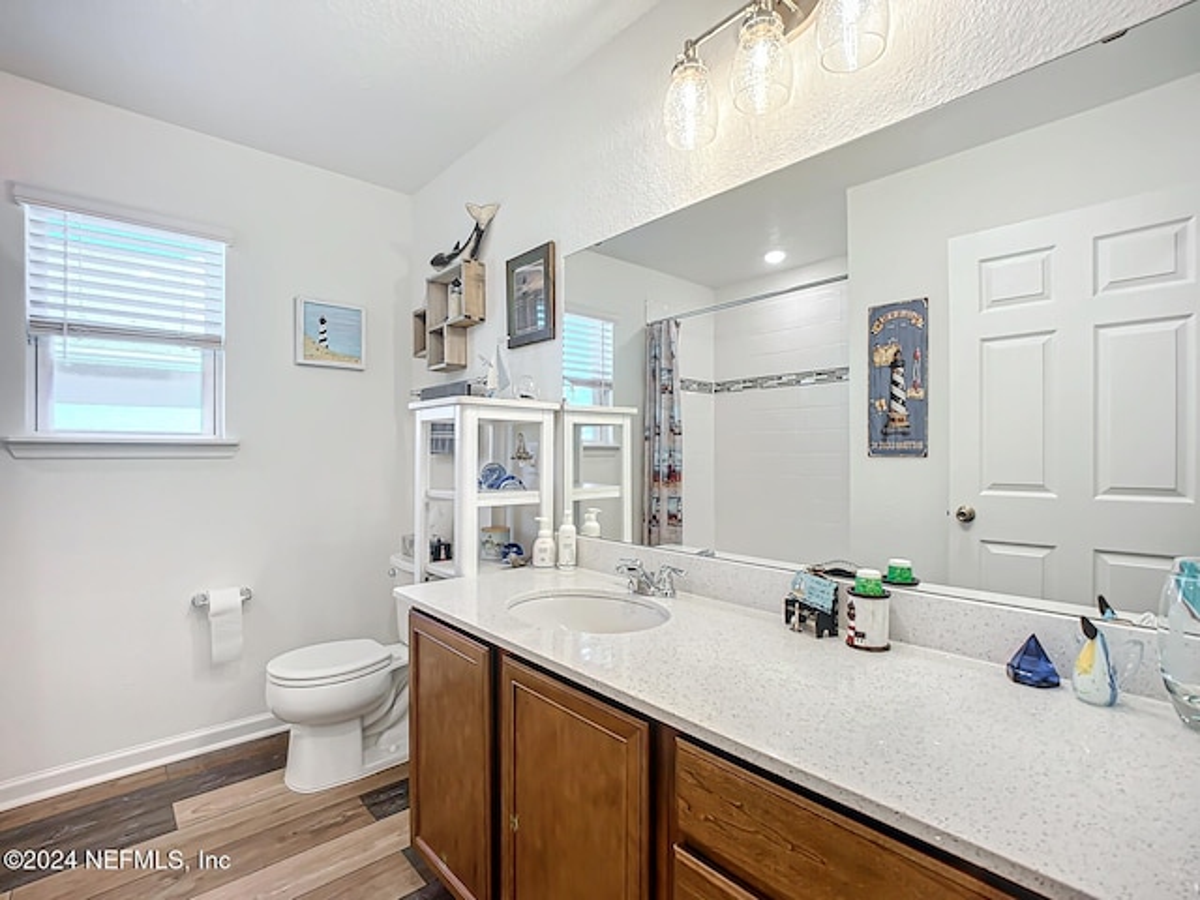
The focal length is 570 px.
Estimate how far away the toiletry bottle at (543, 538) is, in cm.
194.7
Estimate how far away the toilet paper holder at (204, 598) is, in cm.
234.6
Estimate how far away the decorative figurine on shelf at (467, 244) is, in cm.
242.4
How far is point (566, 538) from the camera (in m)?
1.936
